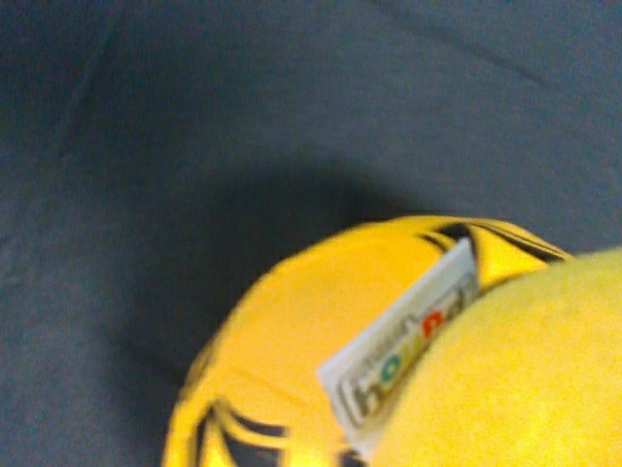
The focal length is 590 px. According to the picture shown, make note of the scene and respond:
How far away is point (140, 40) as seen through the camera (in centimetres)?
26.6

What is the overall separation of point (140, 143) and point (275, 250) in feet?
0.25

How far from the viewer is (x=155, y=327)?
26.6 centimetres

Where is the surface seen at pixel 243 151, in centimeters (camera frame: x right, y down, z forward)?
(-3.1, -3.7, 26.5)

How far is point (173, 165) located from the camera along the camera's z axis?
265 millimetres

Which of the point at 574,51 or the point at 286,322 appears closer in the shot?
the point at 286,322

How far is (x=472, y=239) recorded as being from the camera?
162 mm

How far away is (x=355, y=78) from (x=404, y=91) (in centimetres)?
2.3

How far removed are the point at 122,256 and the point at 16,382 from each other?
0.07 m

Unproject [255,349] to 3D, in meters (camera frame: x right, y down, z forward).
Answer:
(-0.015, 0.031, 0.157)

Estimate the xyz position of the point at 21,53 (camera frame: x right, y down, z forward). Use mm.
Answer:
(-130, -81, 267)

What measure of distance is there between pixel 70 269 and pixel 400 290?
177 millimetres

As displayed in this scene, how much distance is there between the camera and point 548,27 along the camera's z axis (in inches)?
10.26

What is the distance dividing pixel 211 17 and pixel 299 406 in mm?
191

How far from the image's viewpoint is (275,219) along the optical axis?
0.26m

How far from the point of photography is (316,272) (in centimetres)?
16.7

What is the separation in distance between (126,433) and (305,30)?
196 mm

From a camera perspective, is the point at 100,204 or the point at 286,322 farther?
the point at 100,204

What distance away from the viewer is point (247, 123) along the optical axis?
0.868 feet

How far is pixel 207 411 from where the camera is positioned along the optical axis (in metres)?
0.16
